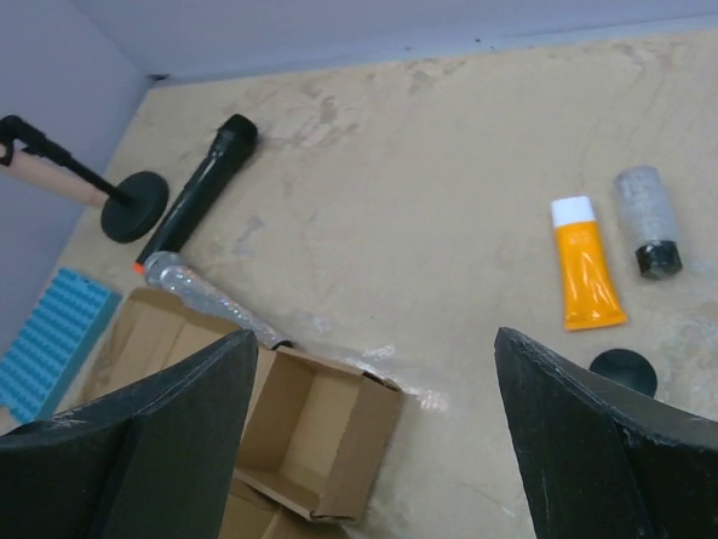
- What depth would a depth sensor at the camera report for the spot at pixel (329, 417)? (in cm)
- Roughly 44.2 centimetres.
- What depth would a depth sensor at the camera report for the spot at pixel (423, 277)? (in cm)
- Roughly 46.3 centimetres.
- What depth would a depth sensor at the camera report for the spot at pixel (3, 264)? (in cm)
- Roughly 70.1 centimetres.
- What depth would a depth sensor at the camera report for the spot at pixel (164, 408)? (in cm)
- Roughly 8.8 centimetres.
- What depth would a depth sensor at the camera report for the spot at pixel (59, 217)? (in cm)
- Roughly 76.3 centimetres.
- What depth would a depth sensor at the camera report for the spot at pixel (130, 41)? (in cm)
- Roughly 80.4 centimetres.
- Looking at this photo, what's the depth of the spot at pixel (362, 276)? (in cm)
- Roughly 49.2 centimetres.
